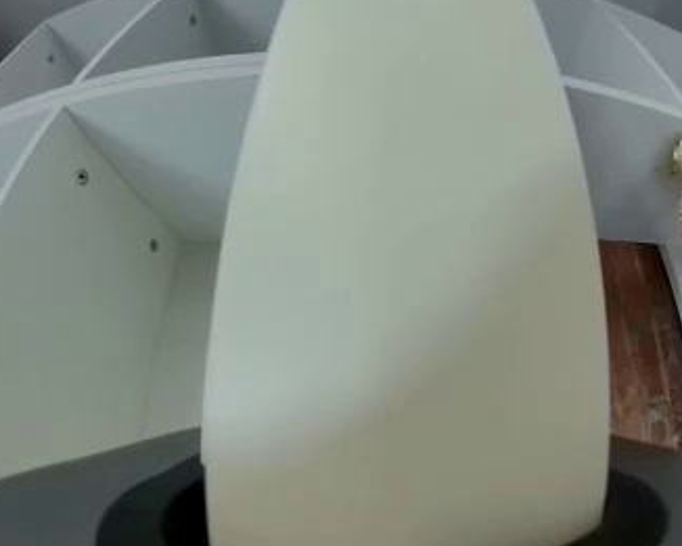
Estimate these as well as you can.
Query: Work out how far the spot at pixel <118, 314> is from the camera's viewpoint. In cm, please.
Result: 31.3
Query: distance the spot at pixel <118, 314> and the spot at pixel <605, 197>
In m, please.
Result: 0.567
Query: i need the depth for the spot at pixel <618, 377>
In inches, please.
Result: 14.4
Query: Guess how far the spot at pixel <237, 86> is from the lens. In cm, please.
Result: 20.5
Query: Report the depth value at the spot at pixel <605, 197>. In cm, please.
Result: 29.0
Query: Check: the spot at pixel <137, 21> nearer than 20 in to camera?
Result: yes
